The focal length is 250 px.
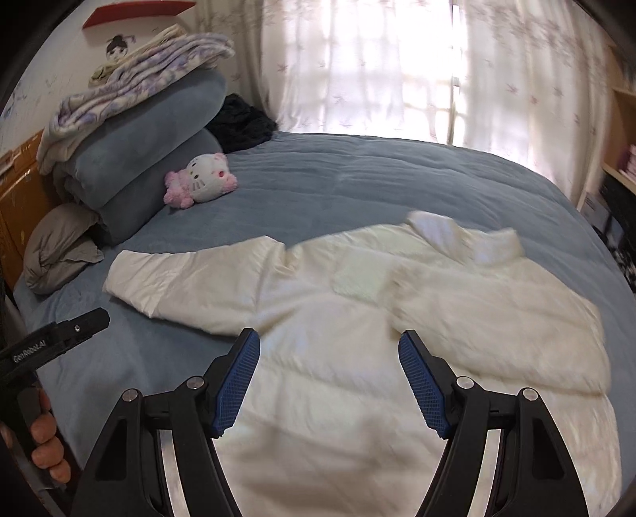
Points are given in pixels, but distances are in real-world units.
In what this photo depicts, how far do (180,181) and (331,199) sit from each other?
572mm

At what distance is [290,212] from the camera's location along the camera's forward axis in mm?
704

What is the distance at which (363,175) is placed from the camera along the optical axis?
0.83m

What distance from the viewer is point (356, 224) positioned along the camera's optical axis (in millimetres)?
641

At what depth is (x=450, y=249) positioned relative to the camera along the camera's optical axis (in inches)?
17.58

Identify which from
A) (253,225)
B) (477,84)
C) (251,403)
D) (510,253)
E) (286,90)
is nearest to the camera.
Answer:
(251,403)

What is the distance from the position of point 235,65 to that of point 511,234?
1.99m

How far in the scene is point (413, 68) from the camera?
1.05 m

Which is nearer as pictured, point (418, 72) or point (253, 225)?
point (253, 225)

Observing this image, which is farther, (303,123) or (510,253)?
(303,123)

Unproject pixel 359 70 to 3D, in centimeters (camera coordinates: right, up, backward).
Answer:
(23.9, 125.0, -116.7)

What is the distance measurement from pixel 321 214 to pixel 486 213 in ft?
1.75

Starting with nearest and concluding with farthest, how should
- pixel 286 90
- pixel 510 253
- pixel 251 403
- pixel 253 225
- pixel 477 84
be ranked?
pixel 251 403
pixel 510 253
pixel 253 225
pixel 477 84
pixel 286 90

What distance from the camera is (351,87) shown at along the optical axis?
1263 millimetres

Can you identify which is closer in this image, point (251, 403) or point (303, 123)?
point (251, 403)

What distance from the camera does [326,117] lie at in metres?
1.44

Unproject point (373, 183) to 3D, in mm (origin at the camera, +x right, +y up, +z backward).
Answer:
(173, 281, -776)

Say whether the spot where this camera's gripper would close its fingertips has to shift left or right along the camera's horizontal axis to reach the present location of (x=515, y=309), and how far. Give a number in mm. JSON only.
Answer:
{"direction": "right", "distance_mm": 324}

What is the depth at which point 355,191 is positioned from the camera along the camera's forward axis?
0.76m

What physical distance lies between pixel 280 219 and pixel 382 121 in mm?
1158

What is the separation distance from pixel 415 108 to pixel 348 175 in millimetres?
919

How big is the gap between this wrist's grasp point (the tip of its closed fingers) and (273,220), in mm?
596

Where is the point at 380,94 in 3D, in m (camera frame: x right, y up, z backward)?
(0.372, 1.094, -1.240)

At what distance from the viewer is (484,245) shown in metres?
0.45

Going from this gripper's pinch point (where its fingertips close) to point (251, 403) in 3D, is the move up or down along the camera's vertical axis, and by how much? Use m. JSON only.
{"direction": "down", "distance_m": 0.129}

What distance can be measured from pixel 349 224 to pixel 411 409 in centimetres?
48.4

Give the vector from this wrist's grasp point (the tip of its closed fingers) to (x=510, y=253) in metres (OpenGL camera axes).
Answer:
(0.413, 0.069, -0.291)
